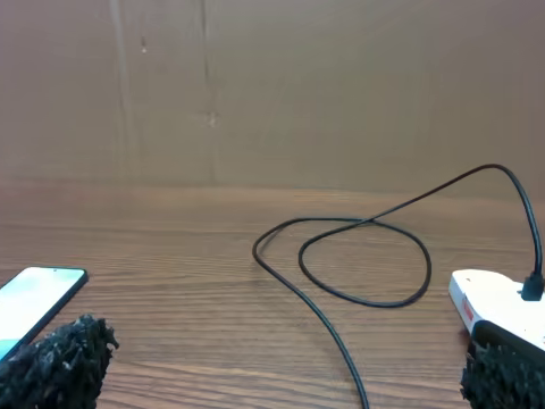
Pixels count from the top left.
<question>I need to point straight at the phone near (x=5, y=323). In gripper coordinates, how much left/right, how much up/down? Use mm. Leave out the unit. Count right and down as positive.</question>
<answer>[-263, 168]</answer>
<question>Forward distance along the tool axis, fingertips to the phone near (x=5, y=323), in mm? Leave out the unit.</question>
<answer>185</answer>
